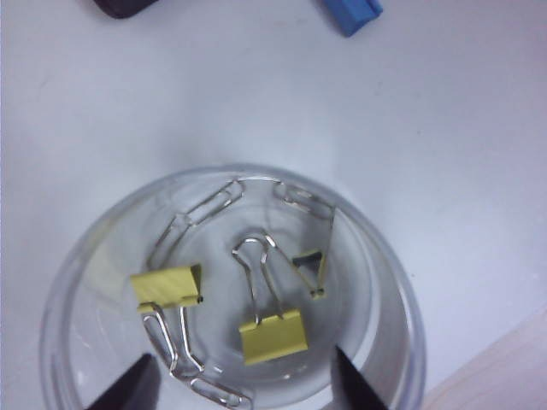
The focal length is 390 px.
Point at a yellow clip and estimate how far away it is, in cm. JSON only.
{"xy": [173, 286], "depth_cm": 15.2}
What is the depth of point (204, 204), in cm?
16.1
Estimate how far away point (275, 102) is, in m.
0.159
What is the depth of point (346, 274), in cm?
16.1
